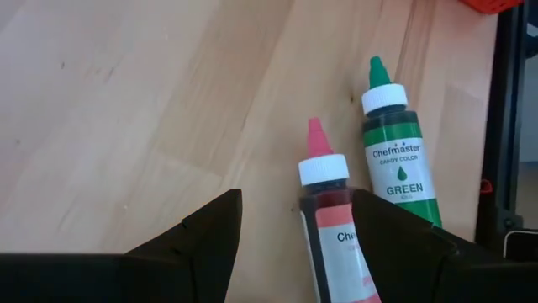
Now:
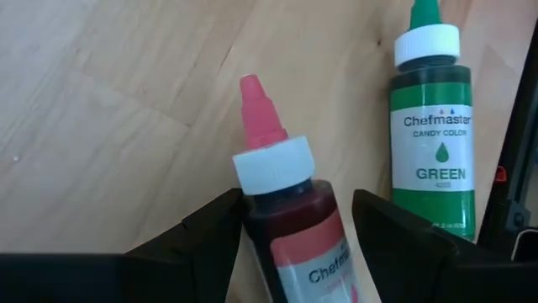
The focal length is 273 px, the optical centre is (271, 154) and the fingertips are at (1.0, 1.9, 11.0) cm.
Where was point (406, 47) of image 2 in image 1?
[368, 102]
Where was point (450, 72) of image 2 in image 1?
[401, 116]
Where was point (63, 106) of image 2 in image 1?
[148, 174]
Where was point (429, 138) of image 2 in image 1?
[390, 164]
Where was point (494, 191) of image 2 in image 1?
[482, 201]
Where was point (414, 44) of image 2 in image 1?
[373, 99]
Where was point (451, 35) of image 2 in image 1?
[398, 91]
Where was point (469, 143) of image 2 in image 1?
[422, 164]
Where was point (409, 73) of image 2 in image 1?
[374, 119]
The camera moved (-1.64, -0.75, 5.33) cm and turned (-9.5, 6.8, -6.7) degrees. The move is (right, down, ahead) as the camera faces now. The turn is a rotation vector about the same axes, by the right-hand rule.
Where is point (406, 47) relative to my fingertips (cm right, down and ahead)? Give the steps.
Same point in image 1: (368, 102)
Lens distortion: small
With the camera's turn undone = (368, 102) rotated by (9.5, -6.8, 6.7) degrees = (344, 66)
Shift in x = 344 - 406 = -62 px
Pixels from centre = 344 - 271 = 73 px
Depth = (focal length * move right - pixels from centre * move ahead) / shift = (273 * (-1.64) - 73 * 5.33) / (-62) = (-447.72 - 389.09) / (-62) = -836.81 / (-62) = 13.5 cm
Right of the camera = (x - centre x) * depth / focal length = (406 - 271) * 13.5 / 273 = 6.7 cm
Down from the camera = (y - centre y) * depth / focal length = (47 - 154) * 13.5 / 273 = -5.3 cm
Offset = (right, down, depth) - fingertips = (6.7, -5.3, 13.5) - (1.0, 1.9, 11.0) = (5.7, -7.2, 2.5) cm
Between the fingers? no
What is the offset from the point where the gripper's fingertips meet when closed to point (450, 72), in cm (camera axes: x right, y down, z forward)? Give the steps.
Same point in image 1: (401, 116)
Lens distortion: small
With the camera's turn undone = (401, 116) rotated by (9.5, -6.8, 6.7) degrees = (373, 85)
Shift in x = 373 - 450 = -77 px
Pixels from centre = 373 - 271 = 102 px
Depth = (focal length * move right - pixels from centre * move ahead) / shift = (273 * (-1.64) - 102 * 5.33) / (-77) = (-447.72 - 543.66) / (-77) = -991.38 / (-77) = 12.9 cm
Right of the camera = (x - centre x) * depth / focal length = (450 - 271) * 12.9 / 273 = 8.5 cm
Down from the camera = (y - centre y) * depth / focal length = (72 - 154) * 12.9 / 273 = -3.9 cm
Offset = (right, down, depth) - fingertips = (8.5, -3.9, 12.9) - (1.0, 1.9, 11.0) = (7.5, -5.8, 1.9) cm
Between the fingers? no
